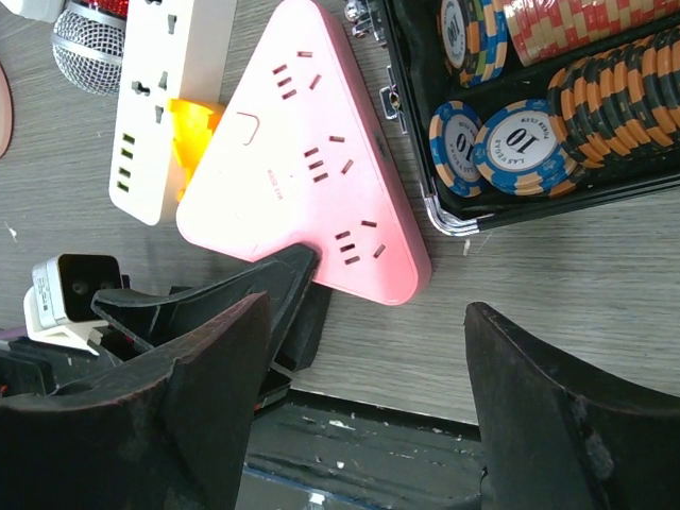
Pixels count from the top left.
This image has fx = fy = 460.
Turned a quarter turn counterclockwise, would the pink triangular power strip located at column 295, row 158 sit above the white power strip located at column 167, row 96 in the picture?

yes

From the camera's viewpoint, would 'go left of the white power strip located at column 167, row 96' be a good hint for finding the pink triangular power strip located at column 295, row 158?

no

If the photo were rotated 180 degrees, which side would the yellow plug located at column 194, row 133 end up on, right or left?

right

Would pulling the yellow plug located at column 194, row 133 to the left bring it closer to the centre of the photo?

no

